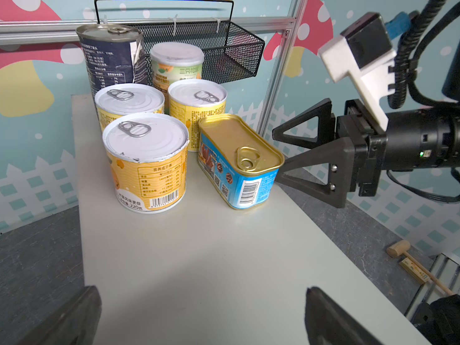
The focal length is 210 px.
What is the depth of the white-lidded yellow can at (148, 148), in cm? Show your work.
Physical size ≈ 9.6 cm
Edges: (140, 113), (163, 210)
Apparent size = √((163 - 140)² + (210 - 113)²) = 100 px
Depth = focal length · physical size / apparent size = 210 · 9.6 / 100 = 20.2 cm
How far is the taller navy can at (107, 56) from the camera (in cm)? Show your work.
Physical size ≈ 6.9 cm
Edges: (85, 62), (144, 47)
Apparent size = √((144 - 85)² + (62 - 47)²) = 61 px
Depth = focal length · physical size / apparent size = 210 · 6.9 / 61 = 23.8 cm
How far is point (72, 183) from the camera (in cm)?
63.2
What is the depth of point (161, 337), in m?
0.135
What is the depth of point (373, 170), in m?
0.201
